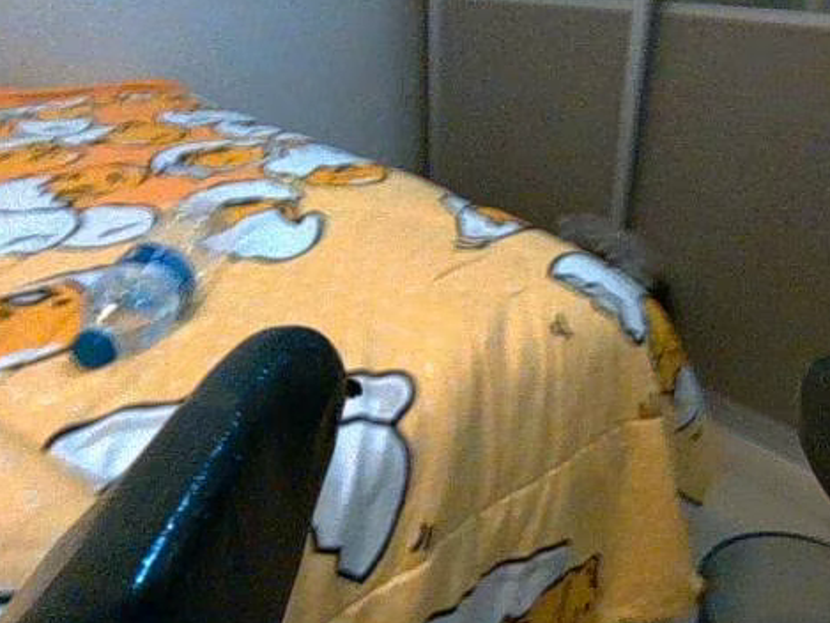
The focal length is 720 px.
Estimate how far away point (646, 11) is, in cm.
135.7
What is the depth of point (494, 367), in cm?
58.8
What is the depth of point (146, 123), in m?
1.156
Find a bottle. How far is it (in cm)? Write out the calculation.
Position in the image: (135, 303)
Endpoints: (116, 264), (173, 327)
Span in pixels = √((173 − 116)² + (327 − 264)²) = 85 px
Physical span ≈ 6.5 cm
Distance from the camera = focal length × physical span / span in pixels = 720 × 6.5 / 85 = 55.1 cm
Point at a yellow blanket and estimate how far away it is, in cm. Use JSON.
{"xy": [496, 519], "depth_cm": 59.0}
